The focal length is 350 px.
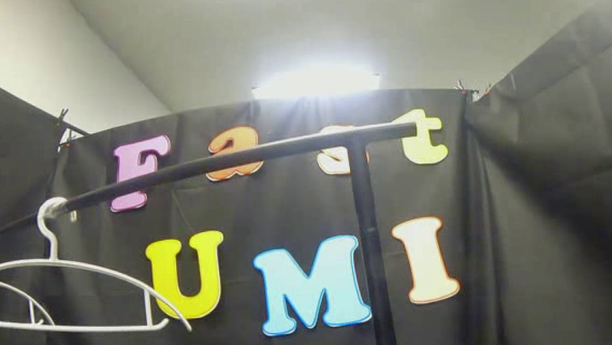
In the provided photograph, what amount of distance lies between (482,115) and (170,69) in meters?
2.988

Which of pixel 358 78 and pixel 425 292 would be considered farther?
pixel 358 78

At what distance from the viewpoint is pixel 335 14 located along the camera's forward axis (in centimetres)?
251.0

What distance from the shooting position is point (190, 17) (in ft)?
8.149

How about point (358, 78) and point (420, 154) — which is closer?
point (420, 154)

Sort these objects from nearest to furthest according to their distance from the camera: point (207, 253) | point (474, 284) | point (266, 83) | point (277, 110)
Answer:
point (474, 284) → point (207, 253) → point (277, 110) → point (266, 83)

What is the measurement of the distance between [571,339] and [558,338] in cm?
4.0

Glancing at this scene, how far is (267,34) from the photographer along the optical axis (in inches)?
108.65

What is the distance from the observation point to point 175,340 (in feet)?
3.041

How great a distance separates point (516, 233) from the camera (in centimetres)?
79.8

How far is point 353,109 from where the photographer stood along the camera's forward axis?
136.7cm

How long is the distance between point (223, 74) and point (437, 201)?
9.304 feet

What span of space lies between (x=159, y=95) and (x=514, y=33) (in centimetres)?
350.6

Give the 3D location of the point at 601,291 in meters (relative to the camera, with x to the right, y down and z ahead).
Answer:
(0.615, 0.257, 0.479)

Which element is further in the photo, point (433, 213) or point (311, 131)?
point (311, 131)

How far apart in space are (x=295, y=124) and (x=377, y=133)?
1.093 meters

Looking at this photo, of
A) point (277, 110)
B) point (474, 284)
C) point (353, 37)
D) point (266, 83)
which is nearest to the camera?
point (474, 284)

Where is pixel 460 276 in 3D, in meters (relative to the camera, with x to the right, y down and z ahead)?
(0.450, 0.342, 0.891)

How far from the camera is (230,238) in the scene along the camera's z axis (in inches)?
43.54

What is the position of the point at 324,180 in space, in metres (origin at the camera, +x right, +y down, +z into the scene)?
(0.063, 0.029, 1.168)

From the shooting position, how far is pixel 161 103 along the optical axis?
3600 mm

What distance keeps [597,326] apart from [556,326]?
12.2cm

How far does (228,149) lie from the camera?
4.357 feet
